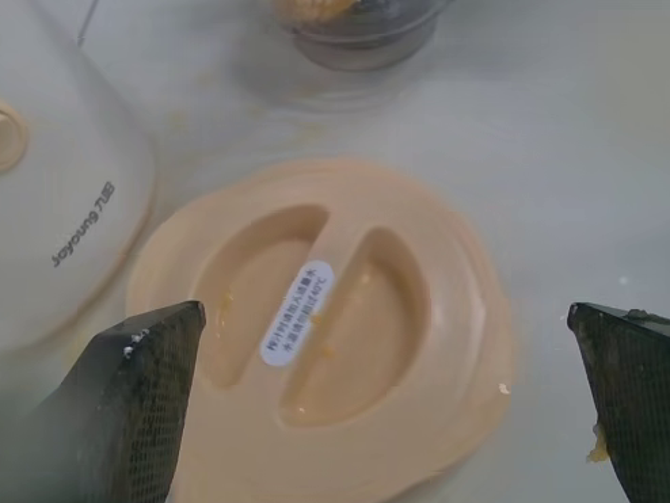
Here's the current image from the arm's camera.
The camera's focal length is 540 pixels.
Does point (x=197, y=136) lie farther from the camera than the lid at pixel (x=323, y=339)? (yes/no)
yes
Could you figure out which of point (x=281, y=42) and point (x=665, y=368) is farther away?
point (x=281, y=42)
Point (x=461, y=484) and point (x=277, y=130): which one is nearer to the camera?
point (x=461, y=484)
Compute the depth of point (x=191, y=204) in camera coordinates. Roughly is fine.
22 centimeters
How far away does point (x=65, y=63) sit from the point where this was shot? Roughly is fine.
19 centimeters
Measure point (x=665, y=368) to the lid at pixel (x=323, y=339), straight line. Roughly is fine.
11 centimeters
